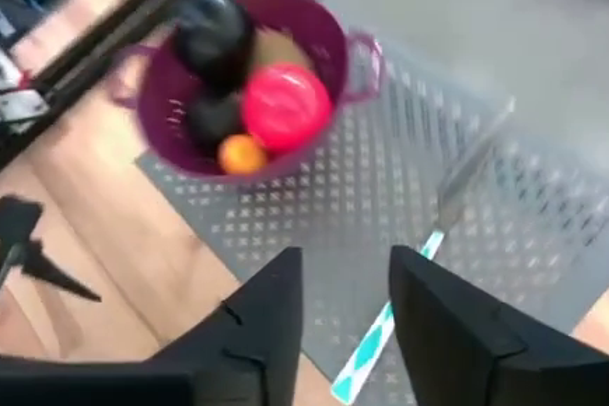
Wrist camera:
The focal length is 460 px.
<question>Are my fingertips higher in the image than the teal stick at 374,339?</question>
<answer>yes</answer>
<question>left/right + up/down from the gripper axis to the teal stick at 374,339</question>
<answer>1.2 inches to the right / 5.1 inches down</answer>
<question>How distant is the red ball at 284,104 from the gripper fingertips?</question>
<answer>7.2 inches</answer>
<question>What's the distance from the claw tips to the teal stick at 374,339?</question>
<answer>7.7 inches</answer>
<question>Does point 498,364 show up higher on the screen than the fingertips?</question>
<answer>no</answer>
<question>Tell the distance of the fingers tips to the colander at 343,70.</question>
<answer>8.3 inches</answer>
